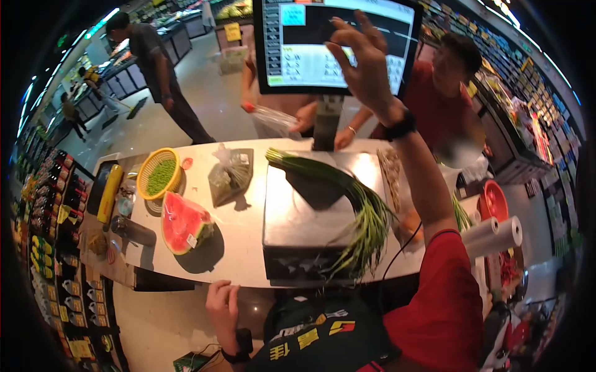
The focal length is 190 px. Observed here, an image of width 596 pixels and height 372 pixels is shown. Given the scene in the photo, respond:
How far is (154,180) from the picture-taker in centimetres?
67.7

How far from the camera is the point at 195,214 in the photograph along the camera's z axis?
1.730ft

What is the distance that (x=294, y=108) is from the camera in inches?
31.32

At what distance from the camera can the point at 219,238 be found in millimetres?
614

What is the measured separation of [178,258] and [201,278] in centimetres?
12.2

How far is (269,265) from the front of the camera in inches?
20.11

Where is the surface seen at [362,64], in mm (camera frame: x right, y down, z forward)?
(78, -159, 195)

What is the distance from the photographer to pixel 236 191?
0.67m

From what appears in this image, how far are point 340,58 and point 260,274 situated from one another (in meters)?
0.62

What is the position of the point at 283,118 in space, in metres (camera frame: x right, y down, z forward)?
(-0.077, -0.314, 0.798)

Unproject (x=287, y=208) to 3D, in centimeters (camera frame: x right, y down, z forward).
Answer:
(-3.6, 4.8, 50.6)

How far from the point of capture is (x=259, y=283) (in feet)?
1.87

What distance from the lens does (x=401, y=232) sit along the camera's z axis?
62.1 cm

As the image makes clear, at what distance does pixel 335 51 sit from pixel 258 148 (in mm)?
620

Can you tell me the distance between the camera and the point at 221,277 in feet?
1.87
